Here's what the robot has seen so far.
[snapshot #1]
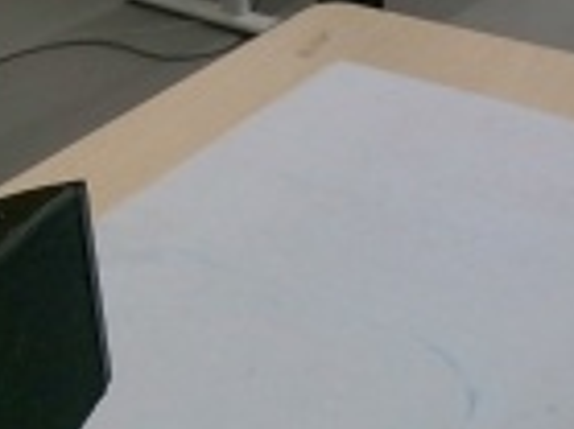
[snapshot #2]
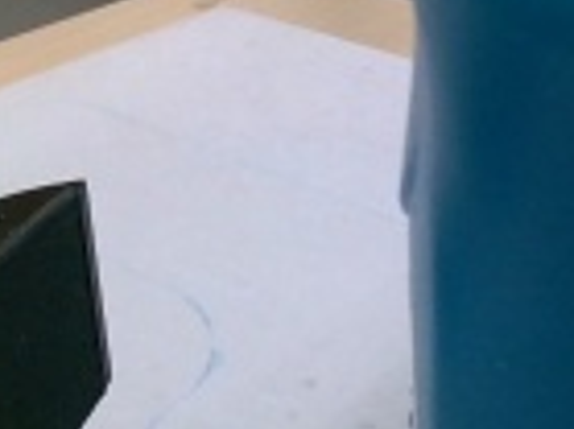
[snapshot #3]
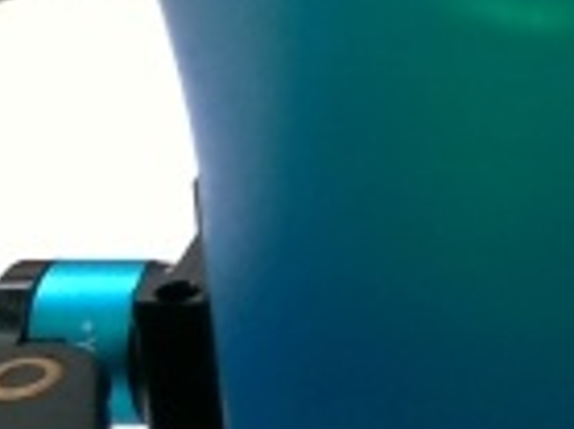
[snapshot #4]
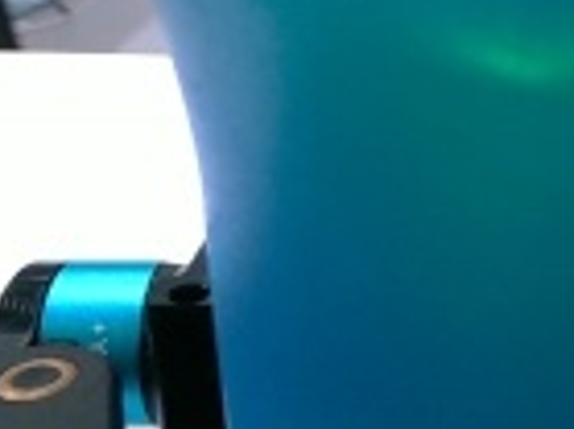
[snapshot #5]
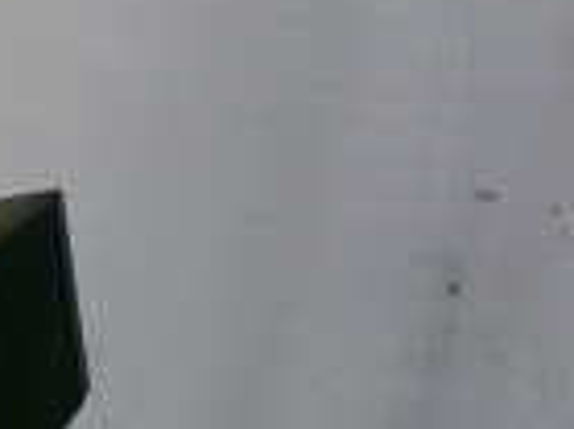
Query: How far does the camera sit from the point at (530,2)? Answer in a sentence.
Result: The distance between the lens and the point at (530,2) is 0.284m.
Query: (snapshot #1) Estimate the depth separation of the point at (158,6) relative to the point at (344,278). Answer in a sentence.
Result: From the viewpoint, the point at (158,6) is farther than the point at (344,278) by approximately 1.986m.
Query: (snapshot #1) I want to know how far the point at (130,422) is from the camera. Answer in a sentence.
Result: The range from the camera to the point at (130,422) is 0.324m.
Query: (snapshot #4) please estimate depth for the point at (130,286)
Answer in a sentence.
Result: The distance between the lens and the point at (130,286) is 0.097m.
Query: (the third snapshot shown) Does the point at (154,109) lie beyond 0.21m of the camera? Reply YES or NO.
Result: YES
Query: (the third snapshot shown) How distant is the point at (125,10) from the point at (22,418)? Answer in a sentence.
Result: In the real scene, the point at (22,418) and the point at (125,10) are separated by 0.401m, point to point.
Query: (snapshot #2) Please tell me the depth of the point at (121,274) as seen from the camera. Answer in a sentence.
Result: In camera coordinates, the point at (121,274) has a depth of 0.294m.
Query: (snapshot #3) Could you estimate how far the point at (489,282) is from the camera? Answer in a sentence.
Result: The camera sees the point at (489,282) at a depth of 0.051m.
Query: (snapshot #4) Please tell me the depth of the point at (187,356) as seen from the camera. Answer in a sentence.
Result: Along the camera's viewing axis, the point at (187,356) is 0.094m out.
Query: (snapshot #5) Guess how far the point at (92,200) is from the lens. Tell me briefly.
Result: The point at (92,200) is at a depth of 0.320m.
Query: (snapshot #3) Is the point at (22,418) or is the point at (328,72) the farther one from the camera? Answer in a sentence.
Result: Seen from the camera, of the point at (22,418) and the point at (328,72) the further one is the point at (22,418).
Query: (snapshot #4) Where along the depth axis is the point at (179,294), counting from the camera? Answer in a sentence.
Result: The camera sees the point at (179,294) at a depth of 0.096m.
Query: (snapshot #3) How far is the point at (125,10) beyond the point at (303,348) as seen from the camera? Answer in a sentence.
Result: The point at (125,10) is more remote from the camera than the point at (303,348) by 0.390m.
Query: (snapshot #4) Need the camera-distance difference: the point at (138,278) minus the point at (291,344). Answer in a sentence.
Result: With the point at (291,344) set to zero depth, the point at (138,278) sits at 0.036m.
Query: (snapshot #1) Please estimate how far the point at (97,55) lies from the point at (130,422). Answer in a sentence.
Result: Measured in 3D, the distance from the point at (97,55) to the point at (130,422) is 1.921m.
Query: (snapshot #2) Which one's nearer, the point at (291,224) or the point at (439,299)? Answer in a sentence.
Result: In the depth comparison of the point at (291,224) and the point at (439,299), the closer one is the point at (439,299).
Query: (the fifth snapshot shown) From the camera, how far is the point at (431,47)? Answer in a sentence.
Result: As far as I can tell, the point at (431,47) is 0.292m from the camera.
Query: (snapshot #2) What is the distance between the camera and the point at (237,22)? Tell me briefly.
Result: The point at (237,22) sits 0.478m from the camera.
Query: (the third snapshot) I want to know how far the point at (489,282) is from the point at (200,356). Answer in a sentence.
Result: From the point at (489,282) to the point at (200,356) it is 0.046m.
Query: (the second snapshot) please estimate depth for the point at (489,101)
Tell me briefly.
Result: The point at (489,101) appears at a camera distance of 0.063m.
